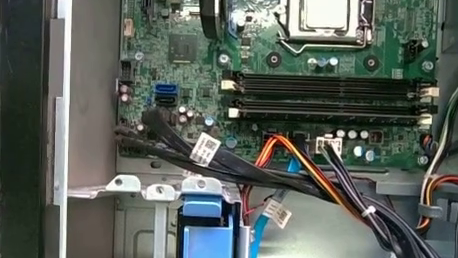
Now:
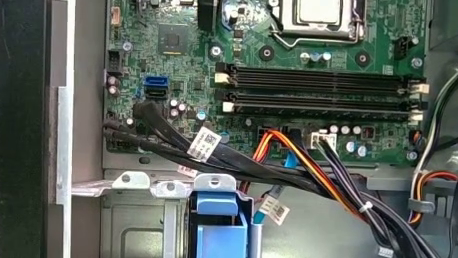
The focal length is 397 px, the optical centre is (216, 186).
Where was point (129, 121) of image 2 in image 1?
[140, 127]
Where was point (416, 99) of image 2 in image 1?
[427, 103]
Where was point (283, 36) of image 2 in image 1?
[290, 42]
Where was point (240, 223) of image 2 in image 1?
[227, 225]
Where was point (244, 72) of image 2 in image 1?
[251, 78]
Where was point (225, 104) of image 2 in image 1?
[231, 110]
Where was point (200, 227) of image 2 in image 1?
[186, 228]
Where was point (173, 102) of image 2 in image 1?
[181, 109]
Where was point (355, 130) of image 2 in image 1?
[362, 134]
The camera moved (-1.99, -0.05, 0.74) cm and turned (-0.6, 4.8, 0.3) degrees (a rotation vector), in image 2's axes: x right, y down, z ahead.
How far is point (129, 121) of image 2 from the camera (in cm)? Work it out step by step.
Match in image 1: (140, 127)
Lens distortion: small
With the camera's turn undone = (140, 127) rotated by (0.6, -4.8, -0.3) degrees = (104, 122)
Shift in x = 104 - 129 = -25 px
Pixels from centre = 104 - 216 = -112 px
Depth = (focal length · move right - pixels from centre · move ahead) / shift = (397 · (-1.99) - (-112) · 0.74) / (-25) = (-790.03 - (-82.88)) / (-25) = -707.15 / (-25) = 28.3 cm
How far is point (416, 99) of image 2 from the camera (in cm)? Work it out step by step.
Match in image 1: (427, 103)
Lens distortion: small
With the camera's turn undone = (427, 103) rotated by (0.6, -4.8, -0.3) degrees = (386, 101)
Shift in x = 386 - 416 = -30 px
Pixels from centre = 386 - 216 = 170 px
Depth = (focal length · move right - pixels from centre · move ahead) / shift = (397 · (-1.99) - 170 · 0.74) / (-30) = (-790.03 - 125.8) / (-30) = -915.83 / (-30) = 30.5 cm
